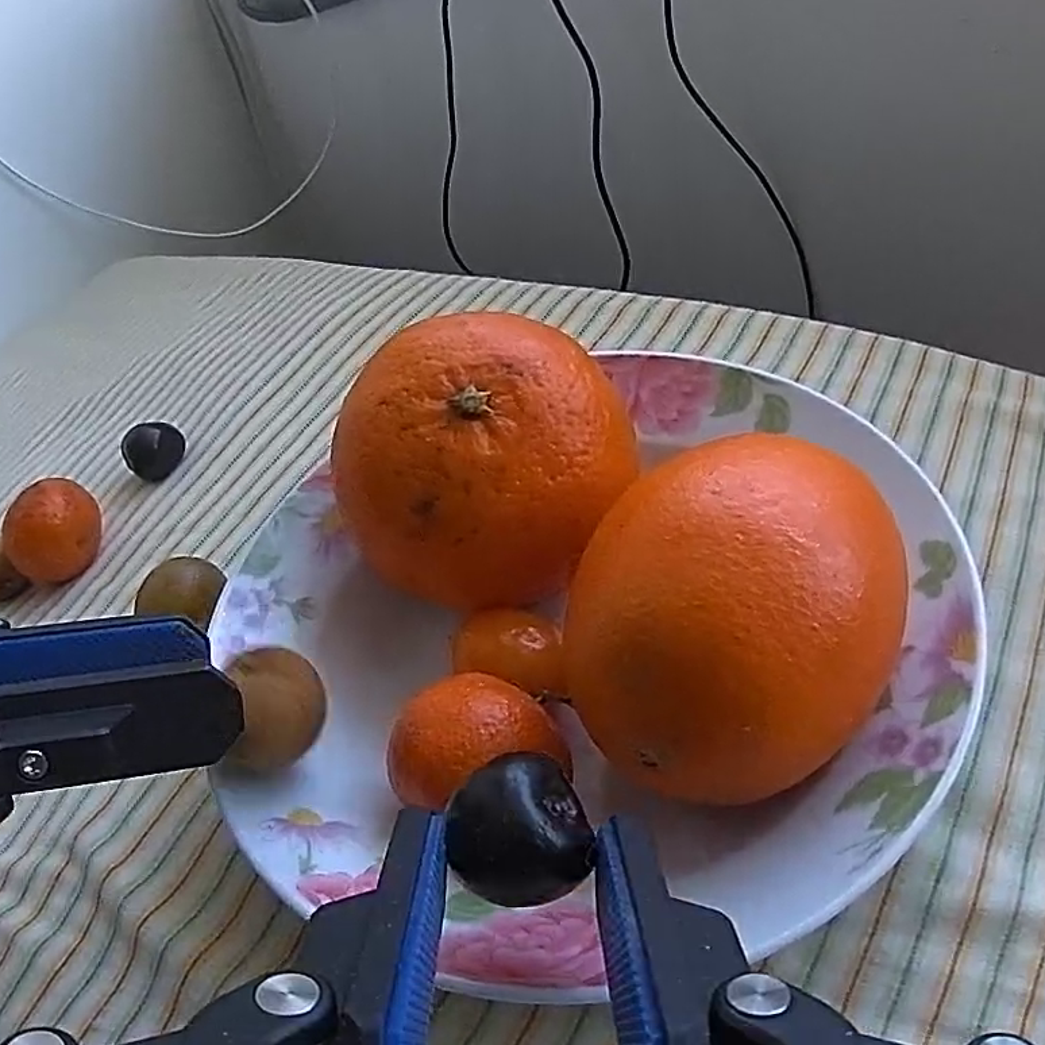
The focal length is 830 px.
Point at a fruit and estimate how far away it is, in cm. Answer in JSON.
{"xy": [735, 605], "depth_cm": 12.7}
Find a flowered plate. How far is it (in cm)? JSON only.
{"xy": [787, 860], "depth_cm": 13.7}
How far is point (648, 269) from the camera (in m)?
0.46
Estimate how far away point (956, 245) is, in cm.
35.6
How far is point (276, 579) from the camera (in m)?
0.21
